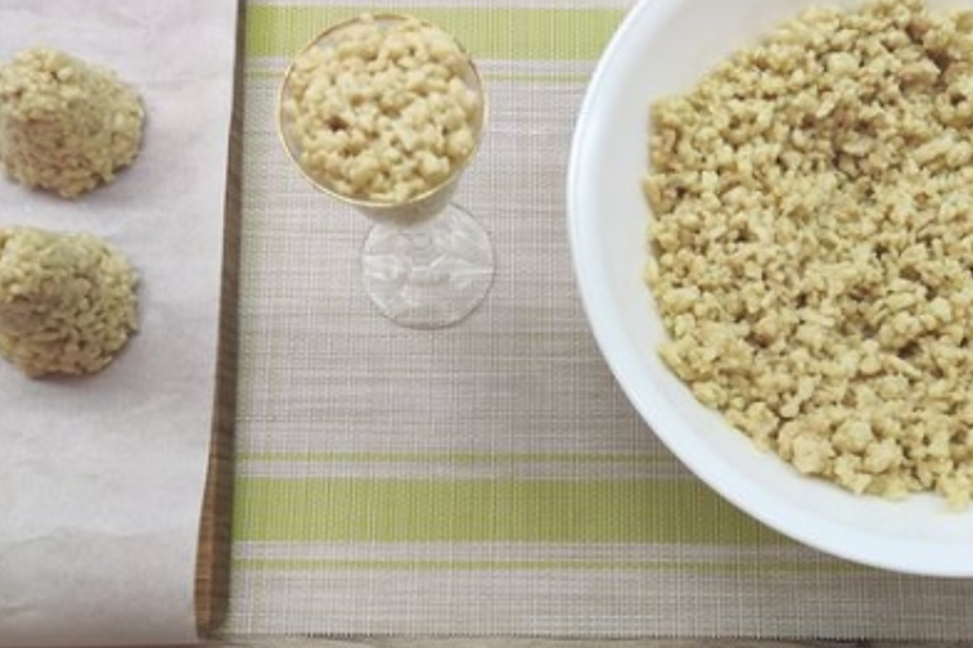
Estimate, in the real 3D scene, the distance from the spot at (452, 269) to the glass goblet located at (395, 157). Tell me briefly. About 113mm.
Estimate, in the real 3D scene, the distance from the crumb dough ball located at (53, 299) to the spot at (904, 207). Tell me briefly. About 332mm.
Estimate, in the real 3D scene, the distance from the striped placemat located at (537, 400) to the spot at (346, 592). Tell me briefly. About 109mm.
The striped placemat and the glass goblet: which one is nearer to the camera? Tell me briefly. The glass goblet, it seems.
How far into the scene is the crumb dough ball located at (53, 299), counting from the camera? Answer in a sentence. It's about 680mm away.
